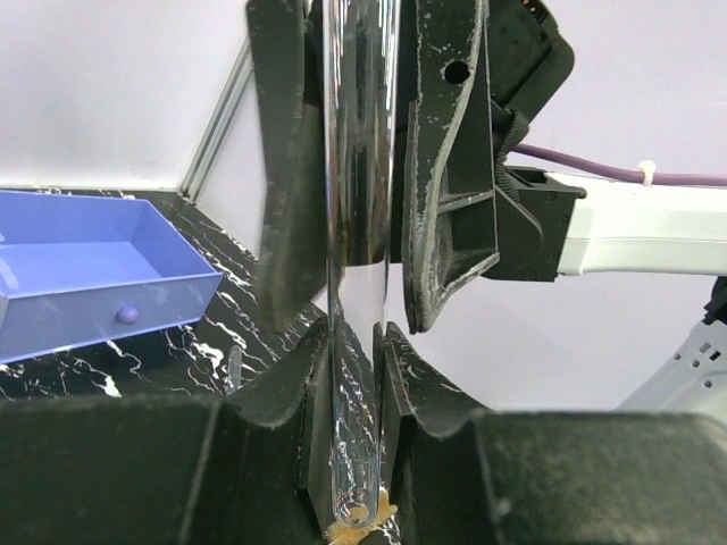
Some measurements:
By what amount is the spot at pixel (262, 365) deeper than the spot at pixel (48, 441)? Tell me briefly. Something like 52.3 cm.
How far is the spot at pixel (417, 404) from me, looking through this camera? Tell me briefly. Roughly 8.1 cm from the viewpoint.
What is the direct line distance between the spot at pixel (202, 105) and the spot at pixel (417, 404)? Tell me briefly. Somewhere around 84.8 cm.
Range to the spot at pixel (543, 477)? Tell me briefly. Approximately 3.2 cm.
Estimate the true distance between the spot at pixel (543, 477) and the spot at pixel (130, 284). Answer in a sentence. My estimate is 46.5 cm.
Is it the spot at pixel (130, 284) or the spot at pixel (202, 105) that's closer to the camera? Tell me briefly. The spot at pixel (130, 284), it seems.
Please tell me the depth of the spot at pixel (512, 283) as seen from the camera. Tell me briefly. Somewhere near 70.1 cm.
